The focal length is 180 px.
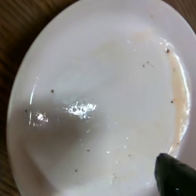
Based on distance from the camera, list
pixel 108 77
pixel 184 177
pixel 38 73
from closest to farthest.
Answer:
pixel 184 177, pixel 38 73, pixel 108 77

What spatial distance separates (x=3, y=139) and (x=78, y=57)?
0.078 meters

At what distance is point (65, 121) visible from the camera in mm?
128

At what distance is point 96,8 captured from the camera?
0.382 feet

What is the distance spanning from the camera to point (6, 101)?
115mm

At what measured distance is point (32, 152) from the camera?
0.390 feet

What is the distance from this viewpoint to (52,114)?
0.122m

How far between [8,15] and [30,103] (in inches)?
2.34

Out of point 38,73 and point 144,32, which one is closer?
point 38,73

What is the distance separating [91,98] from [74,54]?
0.035 meters

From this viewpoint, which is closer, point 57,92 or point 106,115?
point 57,92

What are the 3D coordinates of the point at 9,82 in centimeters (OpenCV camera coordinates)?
(-6.0, -1.1, 11.4)

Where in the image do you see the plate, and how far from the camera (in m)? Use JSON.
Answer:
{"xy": [109, 93], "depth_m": 0.143}

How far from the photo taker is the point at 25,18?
4.53 inches

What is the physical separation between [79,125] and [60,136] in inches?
0.66

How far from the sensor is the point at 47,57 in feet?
0.370

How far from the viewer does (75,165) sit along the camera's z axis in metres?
0.138

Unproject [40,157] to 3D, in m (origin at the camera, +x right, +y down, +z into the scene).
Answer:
(-0.042, 0.043, 0.122)
